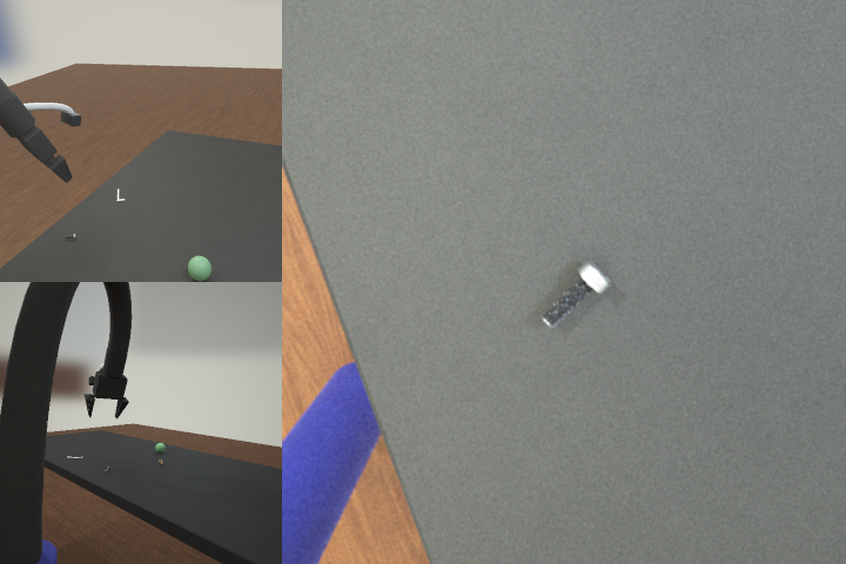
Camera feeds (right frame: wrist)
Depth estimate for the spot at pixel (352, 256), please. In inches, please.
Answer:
10.2
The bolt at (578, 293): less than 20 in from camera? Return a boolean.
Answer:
true
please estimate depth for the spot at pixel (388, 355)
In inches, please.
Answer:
10.5
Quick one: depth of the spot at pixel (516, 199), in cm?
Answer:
25.6
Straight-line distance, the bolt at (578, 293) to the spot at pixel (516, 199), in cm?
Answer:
3.6
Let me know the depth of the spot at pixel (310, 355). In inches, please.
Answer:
39.3
